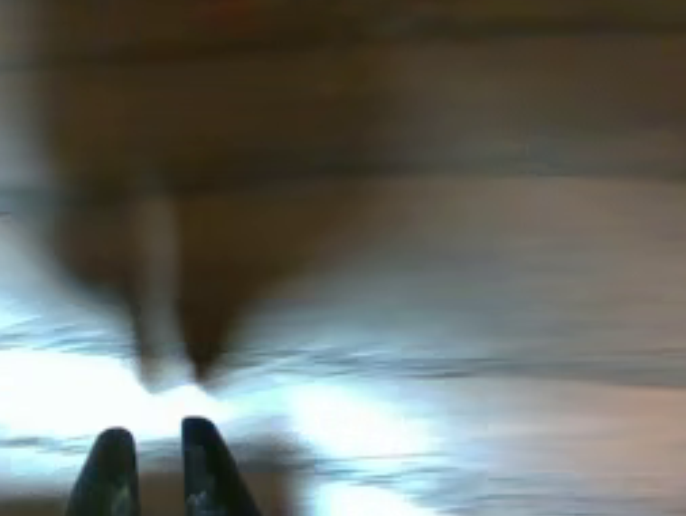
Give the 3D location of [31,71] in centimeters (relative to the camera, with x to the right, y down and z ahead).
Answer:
(-3.4, -2.0, 9.0)

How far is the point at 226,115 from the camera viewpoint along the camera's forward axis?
0.10 m

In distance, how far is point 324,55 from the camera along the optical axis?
93 mm

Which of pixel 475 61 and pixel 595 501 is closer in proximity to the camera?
pixel 475 61

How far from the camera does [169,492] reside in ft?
0.26

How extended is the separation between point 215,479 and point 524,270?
0.04 meters

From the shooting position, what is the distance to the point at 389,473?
0.11m

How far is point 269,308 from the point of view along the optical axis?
0.10m

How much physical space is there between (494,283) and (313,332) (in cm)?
2.1

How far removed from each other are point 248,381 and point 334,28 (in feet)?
0.14

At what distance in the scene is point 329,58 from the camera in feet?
0.31

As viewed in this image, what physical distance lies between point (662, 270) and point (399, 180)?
30 millimetres

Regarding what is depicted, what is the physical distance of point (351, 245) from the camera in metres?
0.10

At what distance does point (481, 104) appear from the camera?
0.10m

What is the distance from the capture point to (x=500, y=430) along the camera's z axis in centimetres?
11.3

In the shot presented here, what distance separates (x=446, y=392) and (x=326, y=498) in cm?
2.0

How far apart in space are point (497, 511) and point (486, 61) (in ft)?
0.18

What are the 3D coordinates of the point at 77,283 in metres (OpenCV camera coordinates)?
(-0.031, 0.003, 0.101)

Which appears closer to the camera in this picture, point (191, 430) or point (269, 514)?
point (191, 430)

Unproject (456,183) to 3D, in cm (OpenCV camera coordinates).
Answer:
(1.2, -0.8, 10.0)

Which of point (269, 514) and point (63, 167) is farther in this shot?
point (269, 514)
